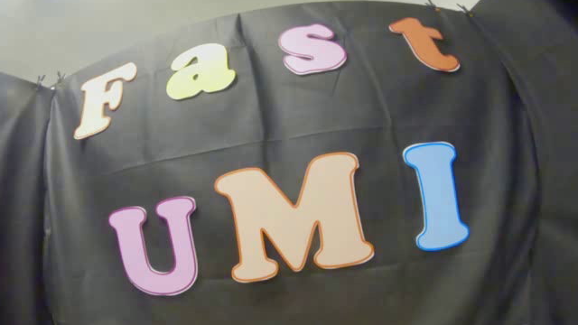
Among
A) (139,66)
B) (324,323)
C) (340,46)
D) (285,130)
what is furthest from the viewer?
(139,66)

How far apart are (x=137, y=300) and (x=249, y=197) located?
18.69 inches

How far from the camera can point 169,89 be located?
863 millimetres

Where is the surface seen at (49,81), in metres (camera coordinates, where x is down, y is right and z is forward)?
(-0.538, -1.038, 1.002)

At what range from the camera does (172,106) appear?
32.99 inches

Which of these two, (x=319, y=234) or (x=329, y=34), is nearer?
(x=319, y=234)

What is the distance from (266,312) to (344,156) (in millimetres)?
473

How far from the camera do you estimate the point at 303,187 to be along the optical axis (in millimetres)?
695

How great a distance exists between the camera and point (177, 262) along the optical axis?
678 mm

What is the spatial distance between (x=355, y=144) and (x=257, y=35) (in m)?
0.52

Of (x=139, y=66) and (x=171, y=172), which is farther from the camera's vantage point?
(x=139, y=66)

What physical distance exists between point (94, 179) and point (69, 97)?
0.50m

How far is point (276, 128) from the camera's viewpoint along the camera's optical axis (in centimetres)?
76.0

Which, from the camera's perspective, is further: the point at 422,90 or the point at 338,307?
the point at 422,90

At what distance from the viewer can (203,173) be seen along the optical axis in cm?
74.0

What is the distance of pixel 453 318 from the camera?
587mm

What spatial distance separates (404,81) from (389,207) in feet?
1.35

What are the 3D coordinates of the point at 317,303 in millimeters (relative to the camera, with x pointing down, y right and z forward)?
(371, 79, 617)

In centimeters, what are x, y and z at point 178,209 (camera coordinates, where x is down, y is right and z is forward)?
(13.4, -28.5, 71.6)

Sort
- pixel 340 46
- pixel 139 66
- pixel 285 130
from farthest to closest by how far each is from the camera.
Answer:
pixel 139 66 → pixel 340 46 → pixel 285 130

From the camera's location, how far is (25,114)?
32.80 inches

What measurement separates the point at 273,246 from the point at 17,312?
0.86 metres

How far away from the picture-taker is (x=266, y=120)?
0.77 metres
